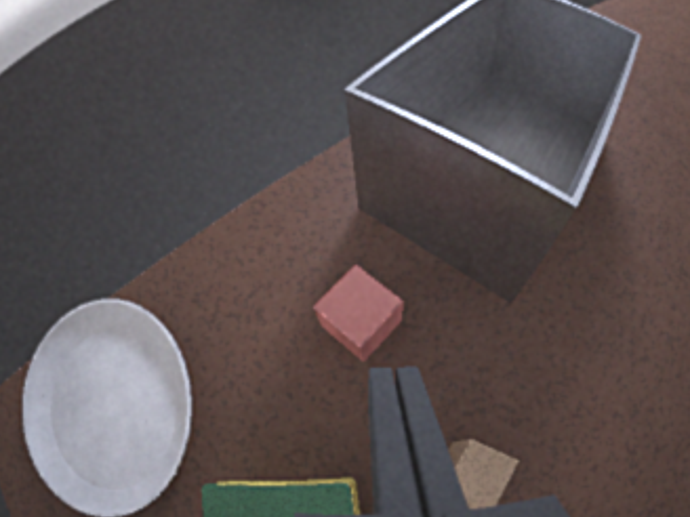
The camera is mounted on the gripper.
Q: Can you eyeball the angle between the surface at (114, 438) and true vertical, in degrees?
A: 90
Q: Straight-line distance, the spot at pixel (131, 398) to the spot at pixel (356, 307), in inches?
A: 6
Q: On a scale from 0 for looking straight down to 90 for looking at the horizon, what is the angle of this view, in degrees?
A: 29
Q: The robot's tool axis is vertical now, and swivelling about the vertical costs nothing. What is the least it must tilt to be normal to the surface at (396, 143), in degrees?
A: 90
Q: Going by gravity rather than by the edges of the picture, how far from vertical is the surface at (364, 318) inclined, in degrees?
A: 89
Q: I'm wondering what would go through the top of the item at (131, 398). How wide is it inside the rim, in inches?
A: 5
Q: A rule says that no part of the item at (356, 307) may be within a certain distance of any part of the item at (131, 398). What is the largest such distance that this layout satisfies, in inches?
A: 3
